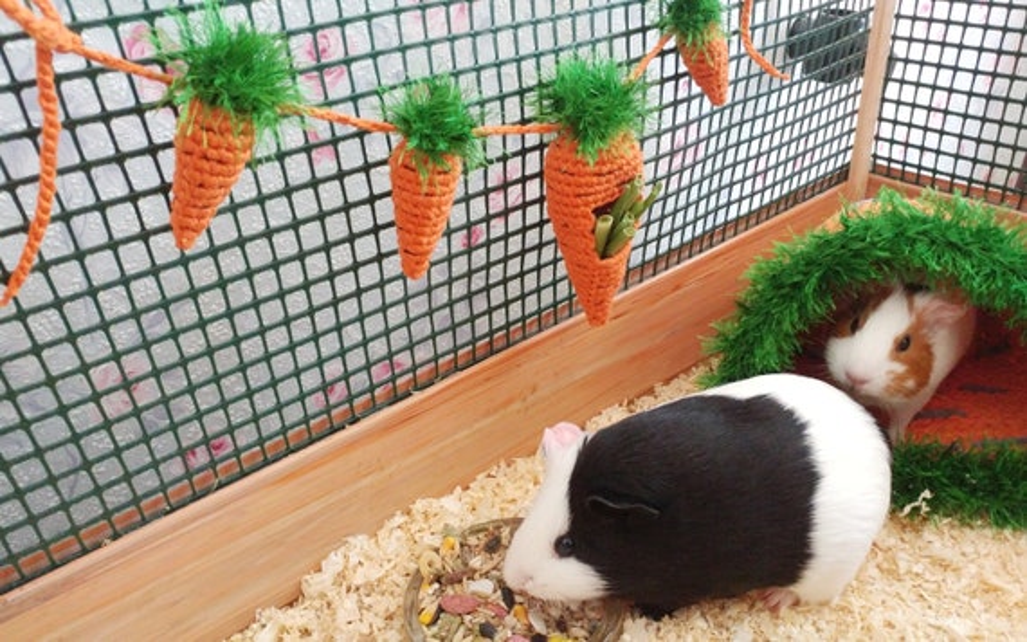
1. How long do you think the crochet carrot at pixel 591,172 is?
It measures roughly 164 mm.
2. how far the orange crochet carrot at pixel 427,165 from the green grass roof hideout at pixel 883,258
It comes to 410 mm.
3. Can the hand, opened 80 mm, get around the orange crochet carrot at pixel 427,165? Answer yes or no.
yes
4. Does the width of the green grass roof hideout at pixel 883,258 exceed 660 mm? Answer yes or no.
no
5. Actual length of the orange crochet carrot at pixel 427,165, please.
About 117 mm.
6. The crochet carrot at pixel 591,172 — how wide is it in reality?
Around 62 mm across.
